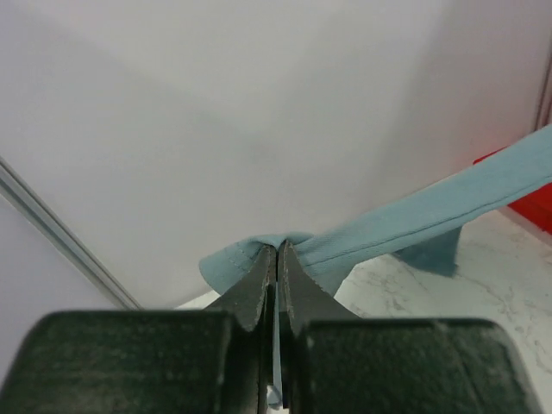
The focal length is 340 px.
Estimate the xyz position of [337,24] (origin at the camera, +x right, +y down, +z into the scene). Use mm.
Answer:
(107, -346, 631)

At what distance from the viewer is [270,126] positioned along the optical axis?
27.39 inches

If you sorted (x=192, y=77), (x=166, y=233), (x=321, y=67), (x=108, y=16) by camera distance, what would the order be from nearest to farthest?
(x=108, y=16) < (x=192, y=77) < (x=321, y=67) < (x=166, y=233)

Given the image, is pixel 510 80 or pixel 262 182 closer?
pixel 262 182

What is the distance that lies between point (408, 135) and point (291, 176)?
0.312m

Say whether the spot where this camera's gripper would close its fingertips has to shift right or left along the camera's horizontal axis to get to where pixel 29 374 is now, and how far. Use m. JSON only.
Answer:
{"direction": "left", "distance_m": 0.021}

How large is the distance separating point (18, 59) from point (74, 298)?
1.364 ft

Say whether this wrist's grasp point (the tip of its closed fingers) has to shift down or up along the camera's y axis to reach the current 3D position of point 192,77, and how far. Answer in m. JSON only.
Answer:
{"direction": "up", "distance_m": 0.251}

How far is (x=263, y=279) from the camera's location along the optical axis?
0.101m

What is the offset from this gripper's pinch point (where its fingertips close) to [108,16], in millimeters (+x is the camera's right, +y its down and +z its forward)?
(-263, -312, 362)

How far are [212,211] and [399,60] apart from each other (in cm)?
51.9

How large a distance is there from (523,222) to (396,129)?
1.187 feet

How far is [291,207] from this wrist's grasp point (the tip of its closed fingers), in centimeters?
68.0

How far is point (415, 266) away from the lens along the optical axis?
76.6 centimetres

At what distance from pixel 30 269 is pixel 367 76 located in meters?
0.723

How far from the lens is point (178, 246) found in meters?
0.780

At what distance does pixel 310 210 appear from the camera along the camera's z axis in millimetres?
853

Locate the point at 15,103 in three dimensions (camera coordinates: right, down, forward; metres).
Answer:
(-0.418, -0.165, 0.525)

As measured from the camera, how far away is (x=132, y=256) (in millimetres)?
752

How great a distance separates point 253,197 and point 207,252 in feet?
0.583

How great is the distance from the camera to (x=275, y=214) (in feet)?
2.695

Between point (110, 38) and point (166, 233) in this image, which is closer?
point (110, 38)

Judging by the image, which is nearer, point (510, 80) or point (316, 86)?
point (316, 86)

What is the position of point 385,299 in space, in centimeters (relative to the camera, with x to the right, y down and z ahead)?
(22.4, 19.6, 72.4)

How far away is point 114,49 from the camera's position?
53.6 centimetres

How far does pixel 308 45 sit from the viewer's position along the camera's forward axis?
2.081ft

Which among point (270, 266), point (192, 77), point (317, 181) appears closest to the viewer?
point (270, 266)
